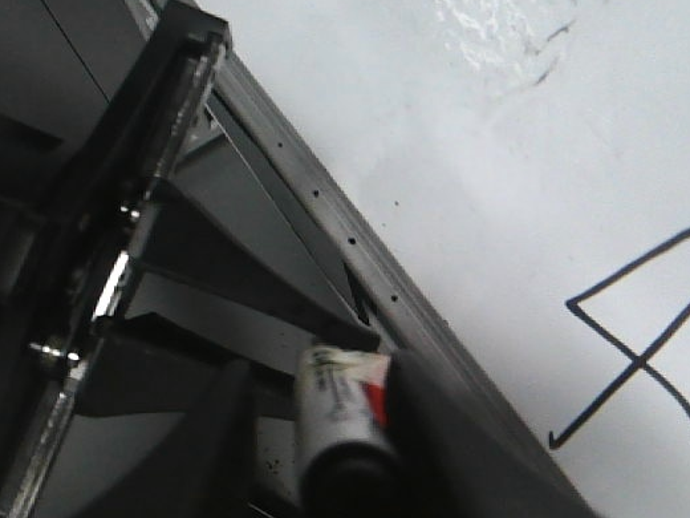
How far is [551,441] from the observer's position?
238 millimetres

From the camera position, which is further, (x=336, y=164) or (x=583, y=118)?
(x=336, y=164)

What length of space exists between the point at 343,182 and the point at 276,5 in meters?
0.096

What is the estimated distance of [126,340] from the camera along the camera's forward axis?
15.9 cm

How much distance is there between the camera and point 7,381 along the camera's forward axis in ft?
0.488

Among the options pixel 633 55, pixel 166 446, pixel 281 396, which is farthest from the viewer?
pixel 633 55

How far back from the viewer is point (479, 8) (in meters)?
0.241

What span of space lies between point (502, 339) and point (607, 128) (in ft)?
0.275

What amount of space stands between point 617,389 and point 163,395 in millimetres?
148

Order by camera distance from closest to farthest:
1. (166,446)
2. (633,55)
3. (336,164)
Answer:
(166,446) < (633,55) < (336,164)

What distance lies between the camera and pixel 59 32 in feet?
3.153

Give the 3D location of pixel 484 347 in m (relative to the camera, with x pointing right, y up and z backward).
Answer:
(0.053, -0.033, -0.252)

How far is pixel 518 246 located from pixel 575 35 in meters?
0.075

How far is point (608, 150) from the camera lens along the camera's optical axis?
21.6 cm

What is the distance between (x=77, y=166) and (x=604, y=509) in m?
0.199

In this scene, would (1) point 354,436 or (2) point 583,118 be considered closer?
(1) point 354,436

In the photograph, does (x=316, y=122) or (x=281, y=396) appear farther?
(x=316, y=122)

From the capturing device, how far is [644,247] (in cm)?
21.2

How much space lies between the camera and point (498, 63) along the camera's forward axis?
0.238 m

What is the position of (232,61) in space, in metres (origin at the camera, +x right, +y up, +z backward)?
(-0.058, 0.102, -0.332)

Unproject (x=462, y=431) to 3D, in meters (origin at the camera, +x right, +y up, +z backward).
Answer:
(0.015, -0.022, -0.087)

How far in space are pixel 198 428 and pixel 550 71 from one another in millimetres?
187

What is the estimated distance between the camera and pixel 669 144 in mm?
205
